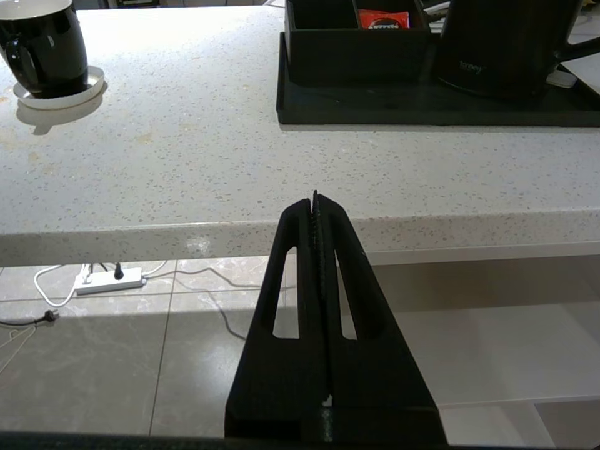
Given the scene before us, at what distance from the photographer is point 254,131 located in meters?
0.41

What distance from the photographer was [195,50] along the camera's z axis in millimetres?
564

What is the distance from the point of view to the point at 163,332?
4.132ft

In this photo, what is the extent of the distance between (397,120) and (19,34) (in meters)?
0.39

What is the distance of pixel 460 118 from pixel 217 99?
26.4 centimetres

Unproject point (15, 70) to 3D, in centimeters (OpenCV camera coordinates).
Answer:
(-30.4, -16.5, 40.9)

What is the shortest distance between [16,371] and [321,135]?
1.27 metres

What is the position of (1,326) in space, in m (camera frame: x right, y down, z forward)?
(-0.975, 0.331, 1.246)

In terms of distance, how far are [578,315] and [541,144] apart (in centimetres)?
47.9

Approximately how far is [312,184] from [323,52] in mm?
198

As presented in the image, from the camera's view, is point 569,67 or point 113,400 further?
point 113,400

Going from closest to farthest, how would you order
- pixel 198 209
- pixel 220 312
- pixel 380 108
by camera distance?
pixel 198 209 < pixel 380 108 < pixel 220 312

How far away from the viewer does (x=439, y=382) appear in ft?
2.10

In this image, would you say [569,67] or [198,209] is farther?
[569,67]

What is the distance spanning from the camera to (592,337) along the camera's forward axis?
0.70 meters

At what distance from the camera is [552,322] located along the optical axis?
0.72 m

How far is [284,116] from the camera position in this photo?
41.2 cm

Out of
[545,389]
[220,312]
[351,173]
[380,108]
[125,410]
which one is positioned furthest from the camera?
[220,312]

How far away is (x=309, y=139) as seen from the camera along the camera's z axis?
0.40 metres

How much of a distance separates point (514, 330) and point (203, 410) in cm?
83.2

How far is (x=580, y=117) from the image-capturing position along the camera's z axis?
0.41m

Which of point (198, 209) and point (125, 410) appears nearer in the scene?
point (198, 209)

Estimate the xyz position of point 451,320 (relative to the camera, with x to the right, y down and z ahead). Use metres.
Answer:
(0.263, 0.166, 0.712)
